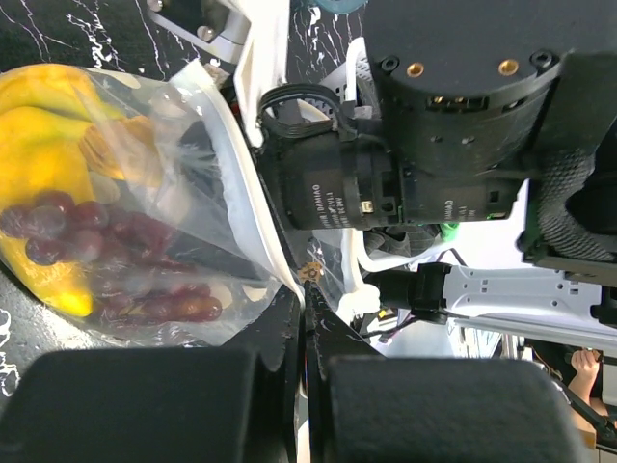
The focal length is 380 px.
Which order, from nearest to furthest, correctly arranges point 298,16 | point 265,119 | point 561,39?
1. point 561,39
2. point 265,119
3. point 298,16

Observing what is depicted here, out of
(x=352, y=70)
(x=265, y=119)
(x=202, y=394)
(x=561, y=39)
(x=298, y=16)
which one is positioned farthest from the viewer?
(x=298, y=16)

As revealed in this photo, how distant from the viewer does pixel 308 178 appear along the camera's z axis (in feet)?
0.57

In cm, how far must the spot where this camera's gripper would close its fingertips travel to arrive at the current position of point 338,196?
4.7

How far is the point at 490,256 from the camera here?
2.676 feet

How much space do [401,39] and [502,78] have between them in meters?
0.03

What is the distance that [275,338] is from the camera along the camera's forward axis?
8.5cm

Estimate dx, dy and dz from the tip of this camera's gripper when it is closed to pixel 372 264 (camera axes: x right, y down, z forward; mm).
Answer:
(74, 15, 282)

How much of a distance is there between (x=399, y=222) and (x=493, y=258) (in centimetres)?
72.8

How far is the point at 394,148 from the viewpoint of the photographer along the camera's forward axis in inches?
6.12

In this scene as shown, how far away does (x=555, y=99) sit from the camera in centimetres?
11.2

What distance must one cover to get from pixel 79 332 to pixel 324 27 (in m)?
0.48

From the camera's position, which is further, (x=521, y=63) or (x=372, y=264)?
(x=372, y=264)

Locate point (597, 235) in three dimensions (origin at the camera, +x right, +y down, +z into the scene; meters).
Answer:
(0.112, 0.000, 0.145)

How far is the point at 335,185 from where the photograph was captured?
0.17 m

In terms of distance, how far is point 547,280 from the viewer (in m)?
0.46

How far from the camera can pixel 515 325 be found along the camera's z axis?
0.82m

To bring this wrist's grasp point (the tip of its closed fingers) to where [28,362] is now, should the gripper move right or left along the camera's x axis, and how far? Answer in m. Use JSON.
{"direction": "left", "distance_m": 0.205}

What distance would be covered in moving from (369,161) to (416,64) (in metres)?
0.06

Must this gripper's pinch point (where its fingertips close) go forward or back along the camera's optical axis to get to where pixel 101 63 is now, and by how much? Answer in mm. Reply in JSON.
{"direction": "forward", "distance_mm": 157}

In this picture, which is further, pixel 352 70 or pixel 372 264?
pixel 372 264

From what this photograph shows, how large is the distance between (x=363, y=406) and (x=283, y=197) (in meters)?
0.16

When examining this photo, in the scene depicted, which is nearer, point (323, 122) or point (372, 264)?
point (323, 122)

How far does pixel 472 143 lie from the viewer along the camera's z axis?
126 mm

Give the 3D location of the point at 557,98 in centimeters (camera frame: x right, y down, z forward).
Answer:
(7.4, -4.1, 11.1)

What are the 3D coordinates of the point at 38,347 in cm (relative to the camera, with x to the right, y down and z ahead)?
(-20.3, 8.4, 27.7)
